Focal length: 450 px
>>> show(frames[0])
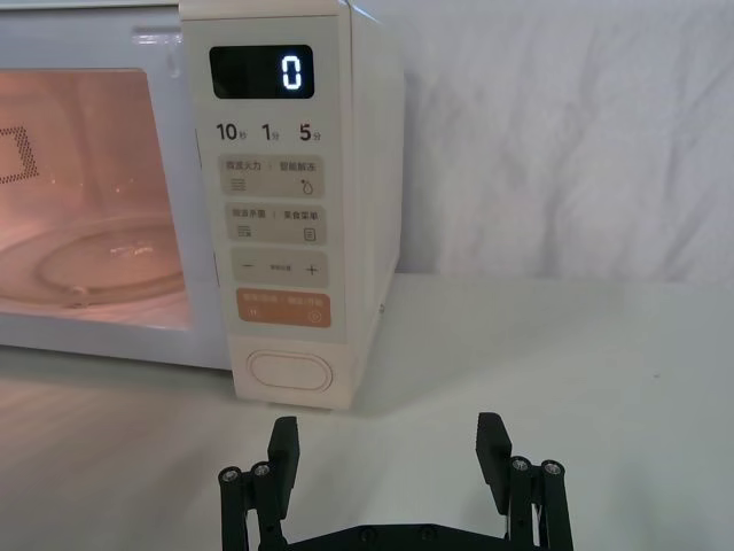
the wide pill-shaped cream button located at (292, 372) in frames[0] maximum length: 5.8 centimeters.
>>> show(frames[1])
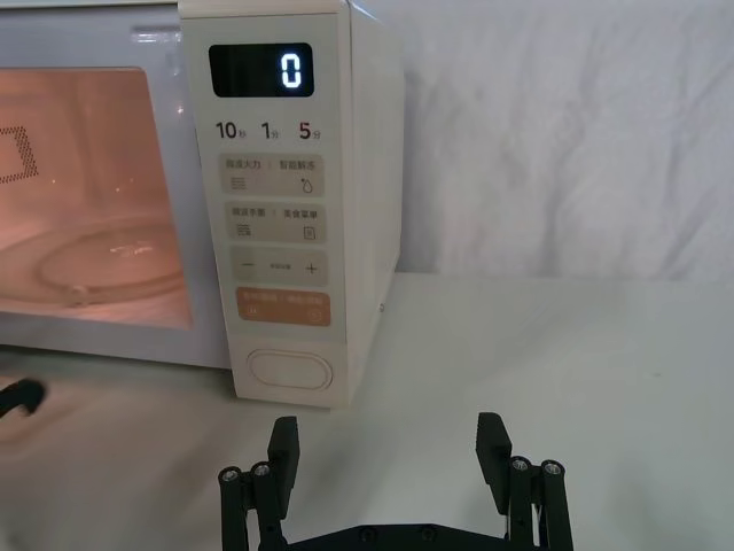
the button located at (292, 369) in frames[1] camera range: 29.3 centimeters.
